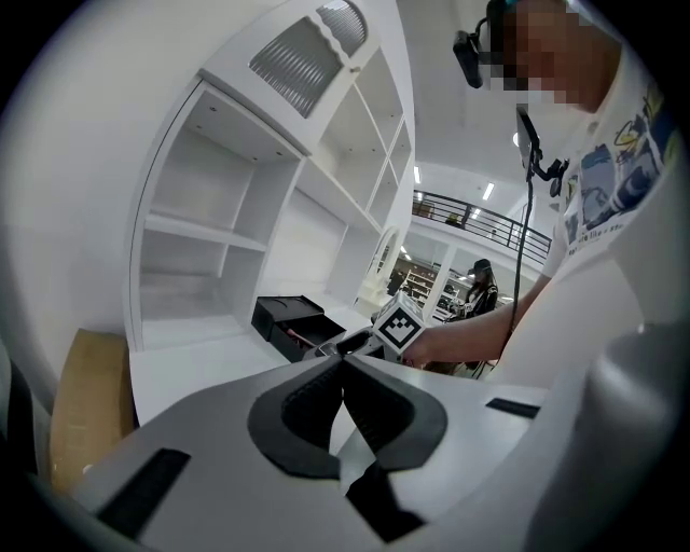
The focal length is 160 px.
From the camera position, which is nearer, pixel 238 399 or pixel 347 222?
pixel 238 399

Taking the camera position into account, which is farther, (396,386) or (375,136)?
(375,136)

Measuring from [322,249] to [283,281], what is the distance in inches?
12.02

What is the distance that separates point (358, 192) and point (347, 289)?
1.933ft

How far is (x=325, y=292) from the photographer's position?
3.659ft

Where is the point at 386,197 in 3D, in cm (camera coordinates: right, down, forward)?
(27.0, -49.1, 93.4)

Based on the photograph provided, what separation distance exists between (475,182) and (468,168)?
47.1 centimetres

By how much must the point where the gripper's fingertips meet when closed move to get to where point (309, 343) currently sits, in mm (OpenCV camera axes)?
(-111, 155, 371)

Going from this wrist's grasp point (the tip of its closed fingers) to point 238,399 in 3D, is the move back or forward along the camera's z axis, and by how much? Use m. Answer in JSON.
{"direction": "back", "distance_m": 0.059}

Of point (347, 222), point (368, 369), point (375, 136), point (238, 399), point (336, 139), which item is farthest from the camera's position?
point (347, 222)

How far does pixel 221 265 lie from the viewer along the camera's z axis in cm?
48.6

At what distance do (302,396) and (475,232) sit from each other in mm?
5572

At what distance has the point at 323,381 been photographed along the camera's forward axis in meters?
0.083

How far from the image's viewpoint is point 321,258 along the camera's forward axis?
0.956 meters

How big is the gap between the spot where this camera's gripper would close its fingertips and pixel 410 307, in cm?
18.3

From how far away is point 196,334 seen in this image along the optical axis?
303mm

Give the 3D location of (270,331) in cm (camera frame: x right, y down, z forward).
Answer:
(-20.2, 15.2, 41.7)

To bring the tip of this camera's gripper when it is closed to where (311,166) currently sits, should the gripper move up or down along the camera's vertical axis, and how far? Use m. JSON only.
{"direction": "up", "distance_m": 0.356}

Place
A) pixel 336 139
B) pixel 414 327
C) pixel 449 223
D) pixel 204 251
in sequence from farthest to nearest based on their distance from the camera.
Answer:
pixel 449 223 → pixel 336 139 → pixel 204 251 → pixel 414 327

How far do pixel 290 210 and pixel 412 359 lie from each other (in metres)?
0.682

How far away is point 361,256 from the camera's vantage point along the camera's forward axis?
101.3 centimetres

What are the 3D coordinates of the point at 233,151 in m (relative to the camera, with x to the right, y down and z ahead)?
(-0.327, -0.375, 0.358)

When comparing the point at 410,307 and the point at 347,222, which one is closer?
the point at 410,307

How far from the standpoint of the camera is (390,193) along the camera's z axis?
923mm

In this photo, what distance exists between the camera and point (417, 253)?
4883 millimetres

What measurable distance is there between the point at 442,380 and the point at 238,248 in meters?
0.537

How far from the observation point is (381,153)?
65.5 cm
